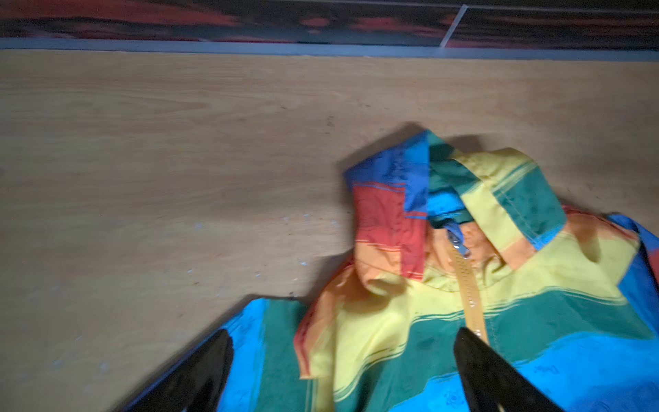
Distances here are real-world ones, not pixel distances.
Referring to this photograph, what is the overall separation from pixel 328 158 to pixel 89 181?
0.810ft

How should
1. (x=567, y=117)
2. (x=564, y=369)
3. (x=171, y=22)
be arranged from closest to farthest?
(x=564, y=369) → (x=171, y=22) → (x=567, y=117)

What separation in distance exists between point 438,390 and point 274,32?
402mm

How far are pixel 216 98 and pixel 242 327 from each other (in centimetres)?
23.5

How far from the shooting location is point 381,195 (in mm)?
228

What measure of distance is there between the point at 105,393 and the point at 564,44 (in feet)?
2.173

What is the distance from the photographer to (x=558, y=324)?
0.232 meters

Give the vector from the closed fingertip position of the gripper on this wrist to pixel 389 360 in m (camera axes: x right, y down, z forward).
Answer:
(0.045, 0.070, 0.098)

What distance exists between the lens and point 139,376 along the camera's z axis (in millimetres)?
200

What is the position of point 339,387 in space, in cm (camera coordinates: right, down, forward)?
(0.3, 13.7, 18.8)

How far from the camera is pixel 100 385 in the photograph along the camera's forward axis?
197 millimetres

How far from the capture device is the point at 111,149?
243mm

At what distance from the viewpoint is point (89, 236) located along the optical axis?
0.731 feet

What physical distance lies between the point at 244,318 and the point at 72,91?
301mm

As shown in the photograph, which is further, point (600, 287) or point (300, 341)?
point (600, 287)

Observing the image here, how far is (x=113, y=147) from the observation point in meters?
0.244

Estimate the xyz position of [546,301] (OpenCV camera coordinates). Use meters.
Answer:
(0.216, 0.090, 0.235)

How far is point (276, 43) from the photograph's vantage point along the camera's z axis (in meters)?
0.290

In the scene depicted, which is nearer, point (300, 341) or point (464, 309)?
point (300, 341)

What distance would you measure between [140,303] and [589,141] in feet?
1.809

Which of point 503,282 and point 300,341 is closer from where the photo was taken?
point 300,341

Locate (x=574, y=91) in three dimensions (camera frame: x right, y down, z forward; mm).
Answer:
(335, -153, 322)

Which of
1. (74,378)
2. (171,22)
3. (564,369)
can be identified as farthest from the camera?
(171,22)

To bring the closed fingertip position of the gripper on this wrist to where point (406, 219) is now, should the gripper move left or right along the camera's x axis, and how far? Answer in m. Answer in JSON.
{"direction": "right", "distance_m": 0.069}

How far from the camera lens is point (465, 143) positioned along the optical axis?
0.936ft

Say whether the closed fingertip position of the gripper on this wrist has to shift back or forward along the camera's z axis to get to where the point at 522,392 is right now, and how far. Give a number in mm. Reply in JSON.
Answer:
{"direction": "back", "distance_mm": 35}

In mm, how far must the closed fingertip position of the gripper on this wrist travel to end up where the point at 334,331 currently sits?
113
